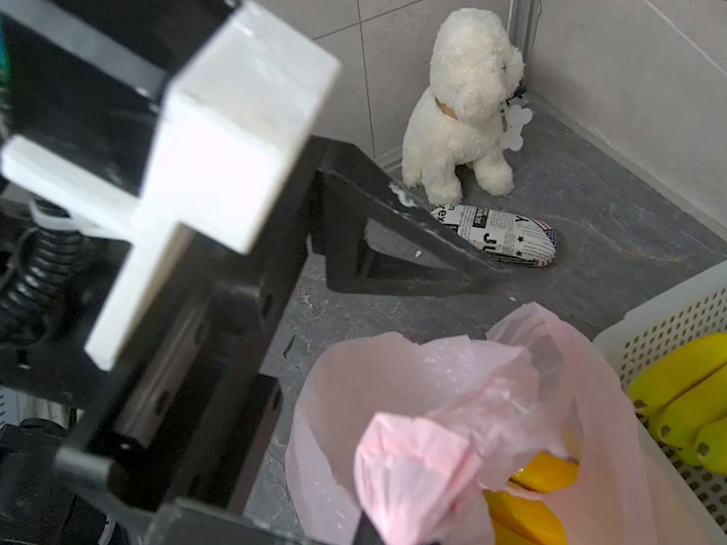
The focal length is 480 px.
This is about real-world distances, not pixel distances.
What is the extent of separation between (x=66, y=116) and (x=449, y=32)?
516mm

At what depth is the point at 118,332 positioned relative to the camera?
12.0 centimetres

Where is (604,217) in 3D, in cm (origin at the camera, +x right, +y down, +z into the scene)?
(31.9, -6.9, 60.9)

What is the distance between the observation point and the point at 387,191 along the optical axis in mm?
170

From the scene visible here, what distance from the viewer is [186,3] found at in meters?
0.08

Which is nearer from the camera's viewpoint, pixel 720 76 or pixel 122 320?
pixel 122 320

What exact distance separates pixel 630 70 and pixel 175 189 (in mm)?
712

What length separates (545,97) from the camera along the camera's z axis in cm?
77.7

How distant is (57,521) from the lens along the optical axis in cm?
38.5

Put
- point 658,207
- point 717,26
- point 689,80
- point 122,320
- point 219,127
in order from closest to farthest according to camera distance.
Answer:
point 219,127 → point 122,320 → point 717,26 → point 689,80 → point 658,207

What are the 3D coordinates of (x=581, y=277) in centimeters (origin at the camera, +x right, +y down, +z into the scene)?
(26.2, 0.4, 56.2)

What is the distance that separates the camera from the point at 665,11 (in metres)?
0.54

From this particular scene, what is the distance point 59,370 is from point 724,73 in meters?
0.67

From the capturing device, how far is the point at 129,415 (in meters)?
0.12

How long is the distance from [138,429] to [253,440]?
1.68 inches

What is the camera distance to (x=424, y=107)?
2.014 feet

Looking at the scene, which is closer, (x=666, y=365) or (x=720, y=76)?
(x=666, y=365)

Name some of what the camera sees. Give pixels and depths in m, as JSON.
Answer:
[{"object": "newsprint-patterned pouch", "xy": [502, 234], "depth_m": 0.566}]
